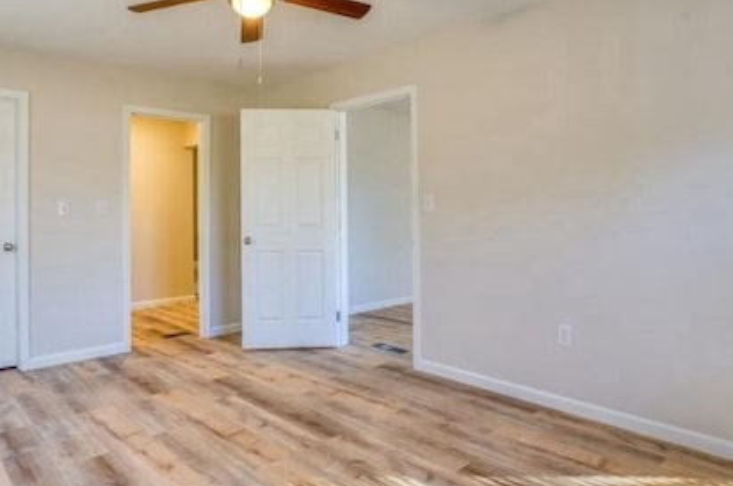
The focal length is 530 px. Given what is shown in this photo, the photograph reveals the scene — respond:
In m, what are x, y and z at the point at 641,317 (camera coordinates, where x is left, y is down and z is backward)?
(-1.38, 0.36, -2.98)

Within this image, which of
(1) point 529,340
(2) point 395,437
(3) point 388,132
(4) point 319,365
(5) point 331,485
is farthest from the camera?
(3) point 388,132

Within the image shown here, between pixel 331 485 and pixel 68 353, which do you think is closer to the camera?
pixel 331 485

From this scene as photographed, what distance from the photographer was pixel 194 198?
255 inches

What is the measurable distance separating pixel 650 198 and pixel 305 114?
262cm

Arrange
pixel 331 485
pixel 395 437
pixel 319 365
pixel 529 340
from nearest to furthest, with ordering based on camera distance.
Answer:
pixel 331 485 < pixel 395 437 < pixel 529 340 < pixel 319 365

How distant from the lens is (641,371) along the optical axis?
9.84ft

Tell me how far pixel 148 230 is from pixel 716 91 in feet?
17.7

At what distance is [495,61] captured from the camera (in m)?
3.41

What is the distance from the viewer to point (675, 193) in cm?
281

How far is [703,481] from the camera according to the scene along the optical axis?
2558 mm

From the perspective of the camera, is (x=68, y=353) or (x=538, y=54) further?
(x=68, y=353)

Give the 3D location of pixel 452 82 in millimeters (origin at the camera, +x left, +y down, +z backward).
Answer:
(-572, -1101, -3630)

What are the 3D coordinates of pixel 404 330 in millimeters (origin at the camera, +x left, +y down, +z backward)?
(-332, 808, -5263)

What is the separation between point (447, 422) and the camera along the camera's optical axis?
10.1 ft

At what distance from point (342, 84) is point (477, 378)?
8.10ft

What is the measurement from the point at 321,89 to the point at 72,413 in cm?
309

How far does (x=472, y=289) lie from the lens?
12.0 feet

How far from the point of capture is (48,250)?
377cm

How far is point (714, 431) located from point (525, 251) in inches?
47.0

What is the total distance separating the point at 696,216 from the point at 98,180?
12.8ft

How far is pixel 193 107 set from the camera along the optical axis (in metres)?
4.56

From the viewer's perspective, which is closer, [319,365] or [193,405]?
[193,405]
